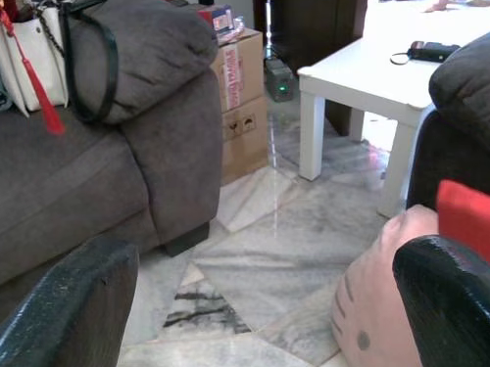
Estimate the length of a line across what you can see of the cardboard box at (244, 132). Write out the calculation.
True size ≈ 22.6 cm
Opposite edges: (244, 175), (245, 104)
Size in the image = √((245 − 244)² + (175 − 104)²) = 71 px
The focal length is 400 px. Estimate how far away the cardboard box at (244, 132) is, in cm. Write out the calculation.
Depth = focal length × true size ÷ size in the image = 400 × 22.6 ÷ 71 = 127.3 cm
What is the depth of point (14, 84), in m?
0.755
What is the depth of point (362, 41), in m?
1.138
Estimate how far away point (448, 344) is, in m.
0.076
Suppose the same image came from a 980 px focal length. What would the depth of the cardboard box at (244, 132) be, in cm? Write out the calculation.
Depth = focal length × true size ÷ size in the image = 980 × 22.6 ÷ 71 = 311.9 cm
